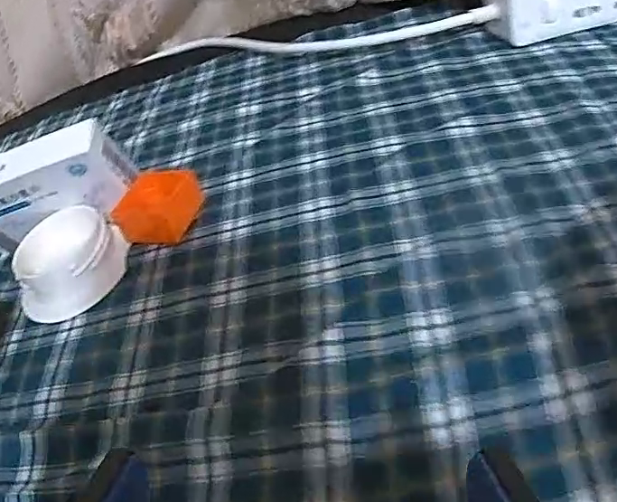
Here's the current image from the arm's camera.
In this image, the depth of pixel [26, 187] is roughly 25 cm.
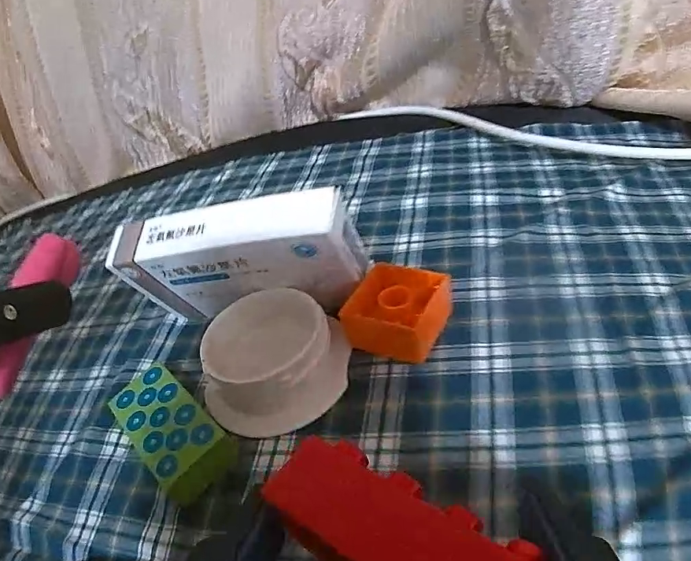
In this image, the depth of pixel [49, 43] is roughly 34 cm.
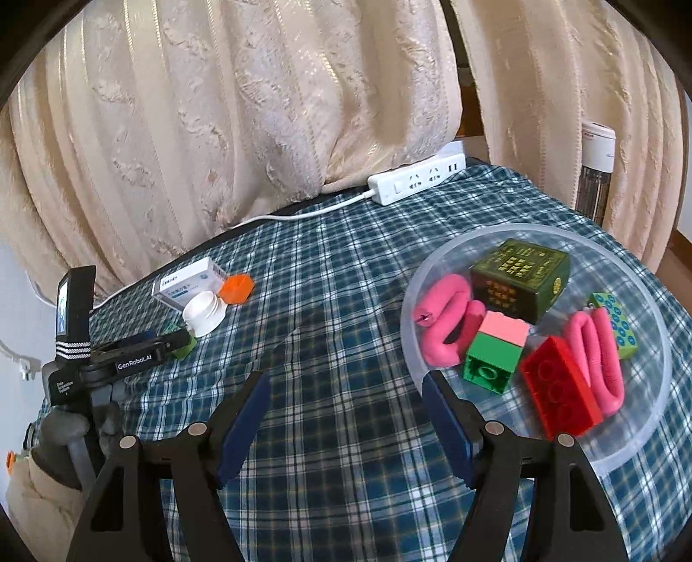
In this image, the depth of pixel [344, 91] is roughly 34 cm.
